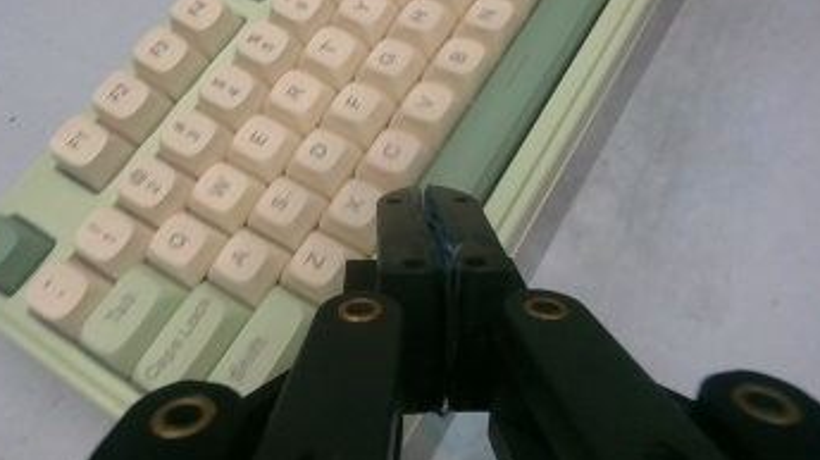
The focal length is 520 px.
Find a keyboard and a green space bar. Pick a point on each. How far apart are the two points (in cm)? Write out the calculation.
Keyboard: pixel (313, 94), depth ≈ 15.6 cm
Green space bar: pixel (470, 163), depth ≈ 14.3 cm
Offset across the image ≈ 5.1 cm
Depth offset = 15.6 - 14.3 = 1.3 cm
Total distance = √(offset across the image² + depth offset²) = √(5.1² + 1.3²) = 5.3 cm
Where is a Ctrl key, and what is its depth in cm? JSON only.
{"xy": [1, 246], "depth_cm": 14.3}
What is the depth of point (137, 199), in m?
0.145
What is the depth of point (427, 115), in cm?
14.8
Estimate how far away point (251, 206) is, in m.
0.149
